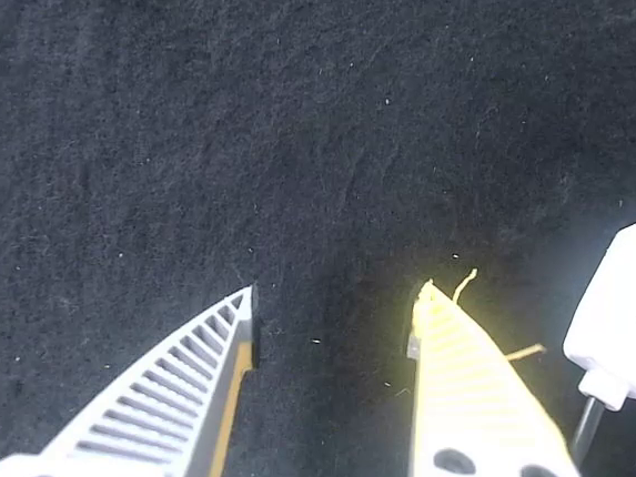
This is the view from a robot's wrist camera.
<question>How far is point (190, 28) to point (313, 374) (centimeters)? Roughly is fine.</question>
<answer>About 12 cm apart.</answer>
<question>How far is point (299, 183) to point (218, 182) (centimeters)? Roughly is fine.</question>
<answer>About 3 cm apart.</answer>
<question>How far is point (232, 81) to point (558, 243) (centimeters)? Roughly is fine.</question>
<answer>About 12 cm apart.</answer>
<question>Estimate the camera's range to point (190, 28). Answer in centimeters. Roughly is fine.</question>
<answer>Looks like 17 cm.</answer>
